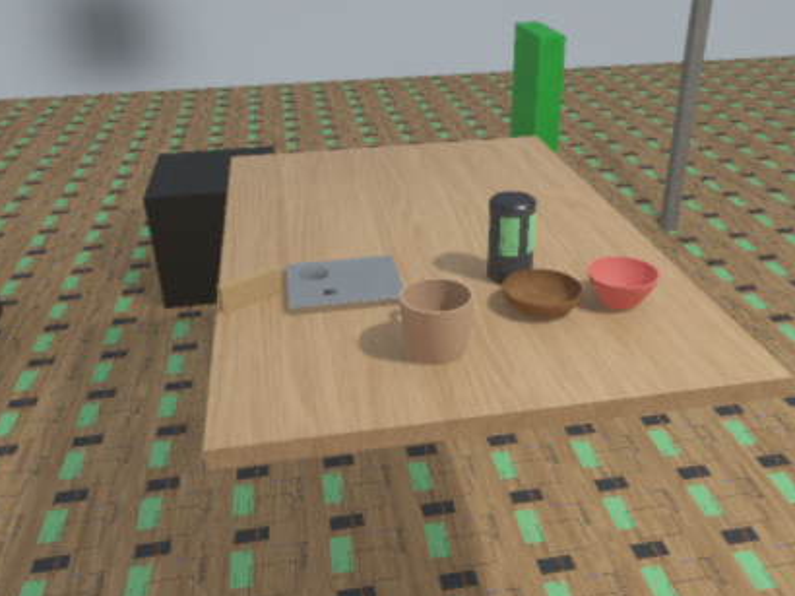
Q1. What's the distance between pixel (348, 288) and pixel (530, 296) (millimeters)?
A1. 255 mm

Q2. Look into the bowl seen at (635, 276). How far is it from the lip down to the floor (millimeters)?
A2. 44 mm

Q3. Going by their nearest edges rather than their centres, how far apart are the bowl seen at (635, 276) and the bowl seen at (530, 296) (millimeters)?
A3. 13 mm

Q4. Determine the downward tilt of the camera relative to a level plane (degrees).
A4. 28 degrees

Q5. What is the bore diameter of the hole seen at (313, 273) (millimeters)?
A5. 45 mm

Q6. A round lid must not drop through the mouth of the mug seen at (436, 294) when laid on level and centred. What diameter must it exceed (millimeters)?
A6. 83 mm

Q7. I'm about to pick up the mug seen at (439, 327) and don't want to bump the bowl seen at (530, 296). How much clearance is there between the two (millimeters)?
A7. 84 mm

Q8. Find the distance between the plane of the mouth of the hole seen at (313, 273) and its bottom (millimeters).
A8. 10 mm

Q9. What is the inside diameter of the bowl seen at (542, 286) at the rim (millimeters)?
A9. 103 mm

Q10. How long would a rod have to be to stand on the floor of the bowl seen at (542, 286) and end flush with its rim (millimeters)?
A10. 29 mm

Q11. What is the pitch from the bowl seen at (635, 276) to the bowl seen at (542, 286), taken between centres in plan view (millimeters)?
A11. 110 mm

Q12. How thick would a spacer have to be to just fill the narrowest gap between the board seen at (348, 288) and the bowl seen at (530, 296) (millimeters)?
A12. 132 mm

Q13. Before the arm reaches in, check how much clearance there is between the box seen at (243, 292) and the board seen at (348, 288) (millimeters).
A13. 10 mm

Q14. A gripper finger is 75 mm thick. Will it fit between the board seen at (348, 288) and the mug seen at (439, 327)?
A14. nope

